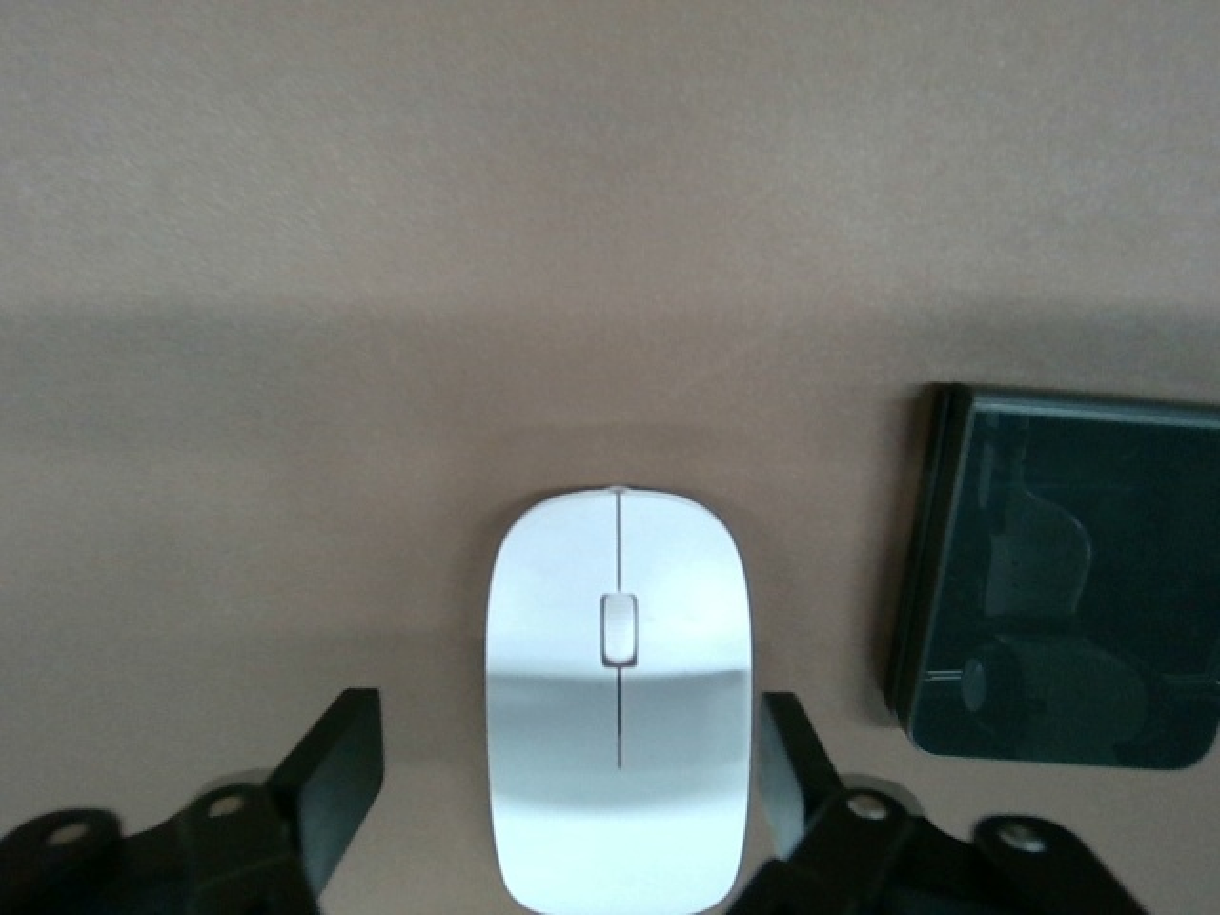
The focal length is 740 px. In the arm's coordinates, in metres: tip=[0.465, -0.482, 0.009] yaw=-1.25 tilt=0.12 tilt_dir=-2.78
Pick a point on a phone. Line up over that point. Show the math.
Phone: at (1058, 574)
Spot straight below the gripper: (569, 745)
Error right in the image ≈ 0.103 m
Error up in the image ≈ 0.038 m
Image right, in the arm's axes = (cos(yaw), sin(yaw)) = (cos(-1.25), sin(-1.25)) = (0.315, -0.949)
Image up, in the arm's axes = (-sin(yaw), cos(yaw)) = (0.949, 0.315)
Move = error right × image right + error up × image up = 0.103 × (0.315, -0.949) + 0.038 × (0.949, 0.315) = (0.069, -0.086) m
Goal = tip + move = (0.465, -0.482) + (0.069, -0.086) = (0.534, -0.568) m
Length of the move = √(0.069² + (-0.086)²) = 0.110 m
Already lined up (within 0.02 m)? 0.110 ≥ 0.02, so no
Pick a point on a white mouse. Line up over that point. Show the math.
White mouse: at (614, 696)
Spot straight below the gripper: (569, 745)
Error right in the image ≈ 0.010 m
Error up in the image ≈ 0.017 m
Image right, in the arm's axes = (cos(yaw), sin(yaw)) = (cos(-1.25), sin(-1.25)) = (0.315, -0.949)
Image up, in the arm's axes = (-sin(yaw), cos(yaw)) = (0.949, 0.315)
Move = error right × image right + error up × image up = 0.010 × (0.315, -0.949) + 0.017 × (0.949, 0.315) = (0.019, -0.004) m
Goal = tip + move = (0.465, -0.482) + (0.019, -0.004) = (0.484, -0.486) m
Length of the move = √(0.019² + (-0.004)²) = 0.019 m
Already lined up (within 0.02 m)? 0.019 < 0.02, so yes
